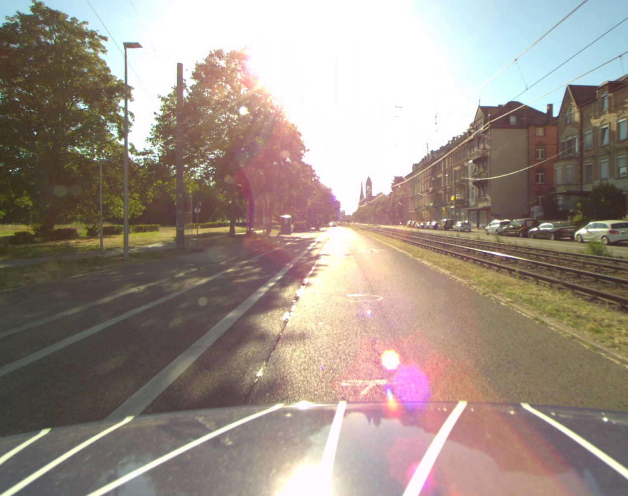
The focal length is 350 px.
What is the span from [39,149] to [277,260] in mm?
17938

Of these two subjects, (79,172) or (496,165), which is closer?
(79,172)

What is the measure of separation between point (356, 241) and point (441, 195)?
187 feet

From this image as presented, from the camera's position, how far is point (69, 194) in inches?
922

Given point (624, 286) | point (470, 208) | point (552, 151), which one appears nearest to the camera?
point (624, 286)

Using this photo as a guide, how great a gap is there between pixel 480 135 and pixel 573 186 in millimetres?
17261

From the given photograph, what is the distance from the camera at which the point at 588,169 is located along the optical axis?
37.2 m

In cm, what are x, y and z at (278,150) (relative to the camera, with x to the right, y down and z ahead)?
(-282, -834, 3008)

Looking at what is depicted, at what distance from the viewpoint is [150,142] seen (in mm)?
27805

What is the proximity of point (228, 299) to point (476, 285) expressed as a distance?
232 inches

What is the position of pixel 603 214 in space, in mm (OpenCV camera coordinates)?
(27728, -3225, 31390)

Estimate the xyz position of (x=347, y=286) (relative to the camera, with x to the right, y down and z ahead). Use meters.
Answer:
(0.88, 0.93, 8.81)

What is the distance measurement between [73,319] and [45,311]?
994mm

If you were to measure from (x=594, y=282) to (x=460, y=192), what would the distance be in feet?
194

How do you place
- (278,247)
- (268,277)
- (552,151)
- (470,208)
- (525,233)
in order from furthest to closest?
(470,208) > (552,151) > (525,233) > (278,247) > (268,277)

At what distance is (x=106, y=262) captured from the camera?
546 inches

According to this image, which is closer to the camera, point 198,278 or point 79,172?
point 198,278

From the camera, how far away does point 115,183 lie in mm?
25192

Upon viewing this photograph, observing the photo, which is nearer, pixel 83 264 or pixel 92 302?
pixel 92 302

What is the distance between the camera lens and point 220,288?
9.63m

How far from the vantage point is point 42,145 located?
2272 cm

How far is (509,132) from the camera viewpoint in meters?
48.2

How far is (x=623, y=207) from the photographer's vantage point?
31551 millimetres
